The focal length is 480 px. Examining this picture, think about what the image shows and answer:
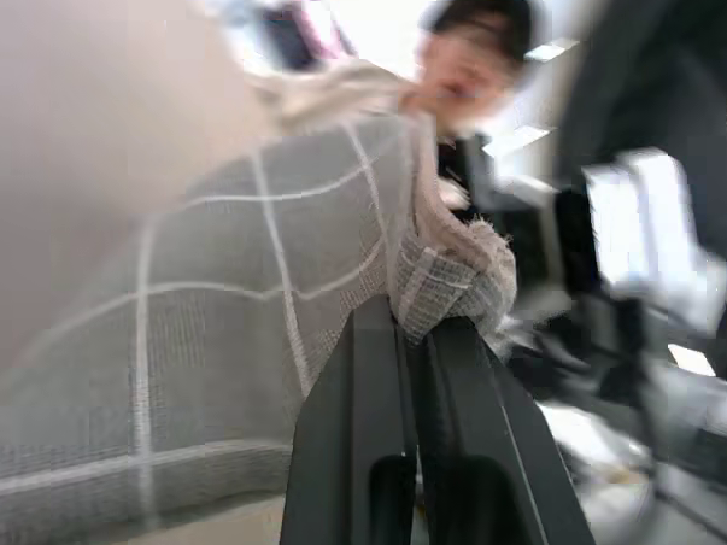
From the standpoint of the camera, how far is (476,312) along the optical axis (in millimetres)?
81

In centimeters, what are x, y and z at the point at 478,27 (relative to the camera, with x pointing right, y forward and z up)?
(20.2, 83.3, 43.4)

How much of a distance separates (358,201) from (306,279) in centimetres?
3.0

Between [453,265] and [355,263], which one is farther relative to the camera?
[355,263]

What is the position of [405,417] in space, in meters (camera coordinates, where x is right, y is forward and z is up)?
(0.006, 0.066, -0.020)

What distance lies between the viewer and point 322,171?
0.164 m

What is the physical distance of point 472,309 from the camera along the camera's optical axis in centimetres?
8.1

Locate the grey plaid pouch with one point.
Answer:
[215,344]

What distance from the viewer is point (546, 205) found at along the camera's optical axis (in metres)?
0.200

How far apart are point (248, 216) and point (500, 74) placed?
2.683 ft

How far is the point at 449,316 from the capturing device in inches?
3.18

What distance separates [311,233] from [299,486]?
3.70 inches

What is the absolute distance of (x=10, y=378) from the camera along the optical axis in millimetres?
115

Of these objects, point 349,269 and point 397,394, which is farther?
point 349,269

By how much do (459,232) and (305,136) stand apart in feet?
0.393

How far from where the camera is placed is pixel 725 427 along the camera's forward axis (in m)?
0.285

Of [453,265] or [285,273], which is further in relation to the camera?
[285,273]

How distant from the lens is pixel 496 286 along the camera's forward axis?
8.0 cm
